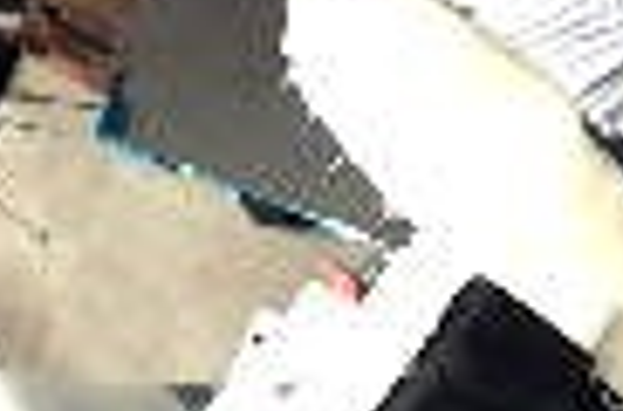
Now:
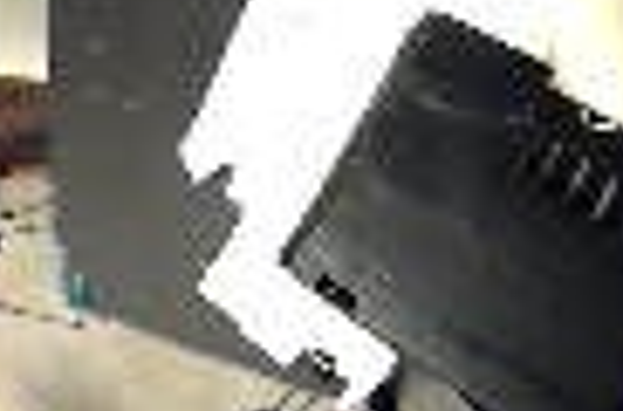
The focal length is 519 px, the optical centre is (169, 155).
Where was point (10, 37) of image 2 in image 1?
out of view
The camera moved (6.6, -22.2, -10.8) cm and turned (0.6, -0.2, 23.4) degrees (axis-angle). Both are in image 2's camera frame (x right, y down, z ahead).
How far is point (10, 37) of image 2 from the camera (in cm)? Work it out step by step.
Same point in image 1: out of view, so can't triangulate
Estimated depth ≈ 122.8 cm
